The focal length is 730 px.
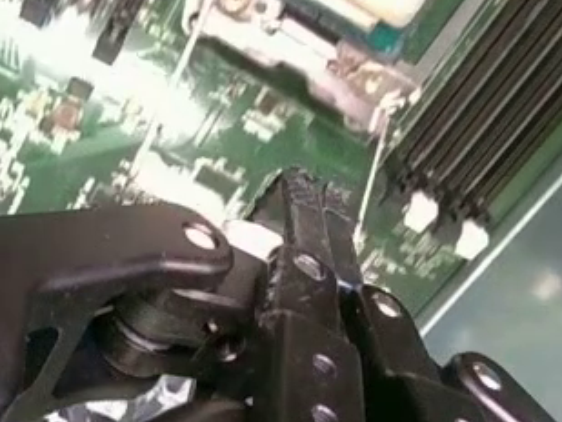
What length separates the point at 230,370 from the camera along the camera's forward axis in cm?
10.1

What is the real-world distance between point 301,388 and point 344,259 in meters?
0.059

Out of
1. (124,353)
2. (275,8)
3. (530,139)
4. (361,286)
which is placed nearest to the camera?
(124,353)

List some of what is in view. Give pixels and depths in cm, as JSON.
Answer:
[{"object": "cpu cover", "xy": [310, 37], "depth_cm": 20.6}]

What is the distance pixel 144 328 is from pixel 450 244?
14.6cm

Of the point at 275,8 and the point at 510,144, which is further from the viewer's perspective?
the point at 510,144

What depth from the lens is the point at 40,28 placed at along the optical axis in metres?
0.203

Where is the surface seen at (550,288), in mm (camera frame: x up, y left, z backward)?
(-23, -79, -213)

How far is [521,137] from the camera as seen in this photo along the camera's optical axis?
22.8 cm

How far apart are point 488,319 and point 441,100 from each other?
0.070 meters

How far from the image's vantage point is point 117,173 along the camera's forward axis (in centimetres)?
22.9

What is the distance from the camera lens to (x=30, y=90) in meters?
0.214

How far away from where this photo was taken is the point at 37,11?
0.189m

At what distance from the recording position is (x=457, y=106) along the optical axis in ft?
0.730

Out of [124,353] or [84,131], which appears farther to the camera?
[84,131]

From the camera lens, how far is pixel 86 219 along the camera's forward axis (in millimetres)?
102

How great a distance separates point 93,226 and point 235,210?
137 millimetres

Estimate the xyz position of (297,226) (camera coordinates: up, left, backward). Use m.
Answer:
(-0.003, -0.003, -0.142)
